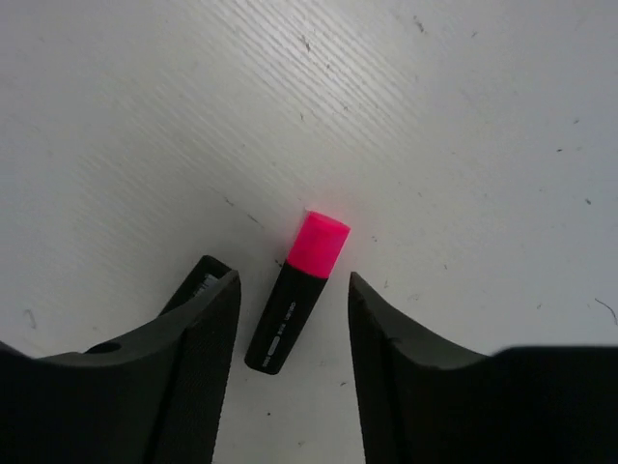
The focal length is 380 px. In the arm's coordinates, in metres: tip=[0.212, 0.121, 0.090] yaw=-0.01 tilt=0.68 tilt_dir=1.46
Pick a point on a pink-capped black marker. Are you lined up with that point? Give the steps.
Pink-capped black marker: at (314, 253)
Spot straight below the gripper: (287, 238)
Offset right in the picture ≈ 0.015 m
Offset up in the picture ≈ -0.006 m
Picture right, in the arm's axes = (cos(yaw), sin(yaw)) = (cos(-0.01), sin(-0.01)) = (1.000, -0.010)
Picture up, in the arm's axes = (-sin(yaw), cos(yaw)) = (0.010, 1.000)
Move = offset right × picture right + offset up × picture up = 0.015 × (1.000, -0.010) + (-0.006) × (0.010, 1.000) = (0.015, -0.006) m
Target = tip + move = (0.212, 0.121) + (0.015, -0.006) = (0.227, 0.115) m
Length of the move = √(0.015² + (-0.006)²) = 0.016 m
Lined up (within 0.02 m)? 0.016 < 0.02, so yes
